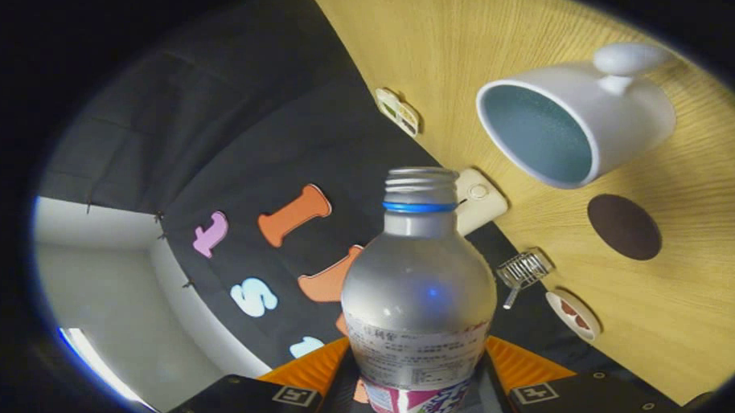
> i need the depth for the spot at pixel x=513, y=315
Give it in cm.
It's 72.8 cm away.
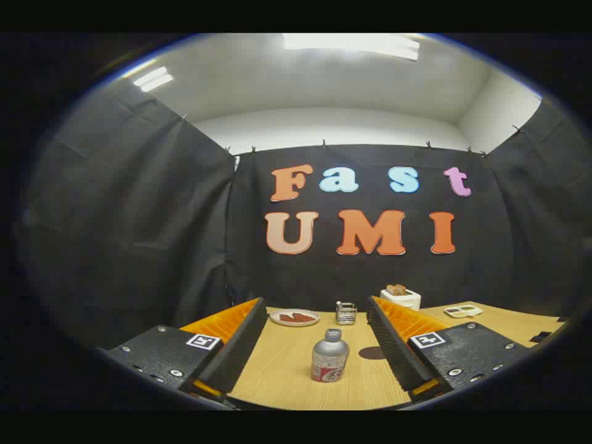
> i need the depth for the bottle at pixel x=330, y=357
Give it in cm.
It's 27.8 cm away.
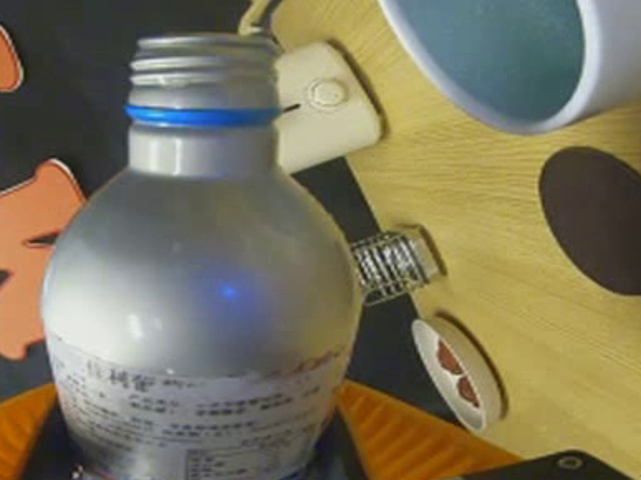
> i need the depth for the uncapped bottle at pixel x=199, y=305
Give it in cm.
It's 8.5 cm away.
